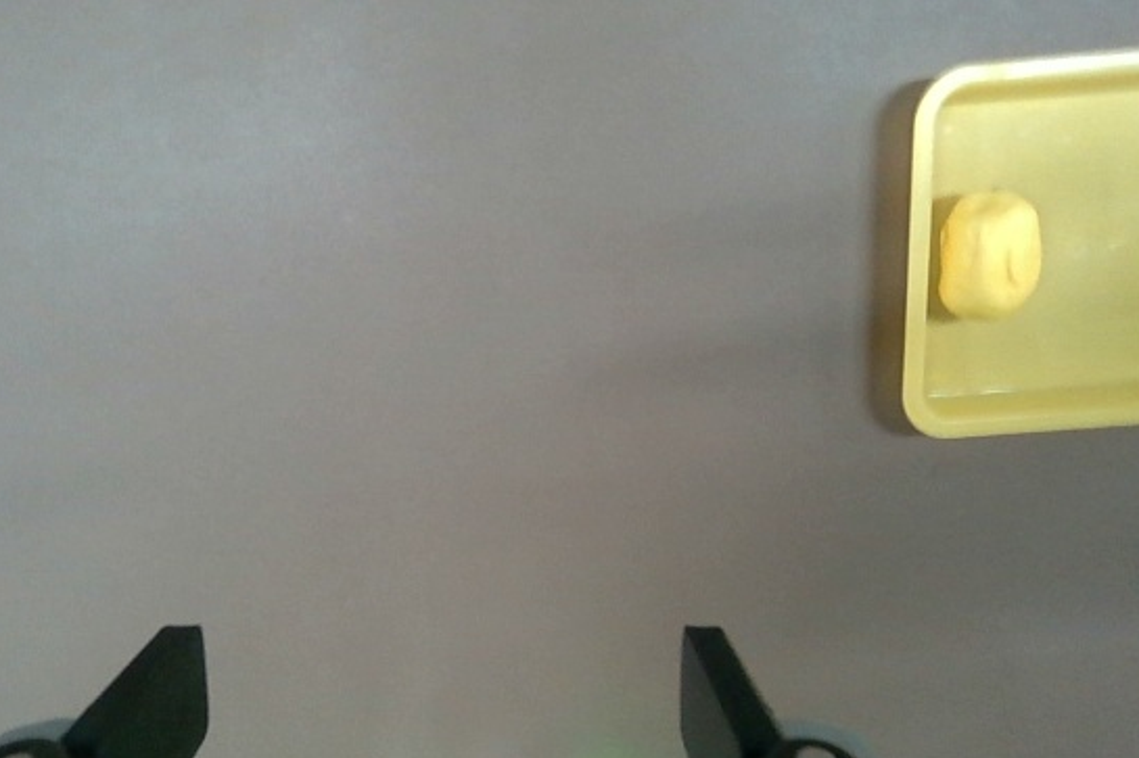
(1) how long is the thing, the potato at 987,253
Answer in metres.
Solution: 0.089 m
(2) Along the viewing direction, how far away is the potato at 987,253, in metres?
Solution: 0.544 m
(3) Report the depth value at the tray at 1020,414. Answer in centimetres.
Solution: 59.1 cm
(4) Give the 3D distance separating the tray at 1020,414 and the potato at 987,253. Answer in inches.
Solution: 5.2 in
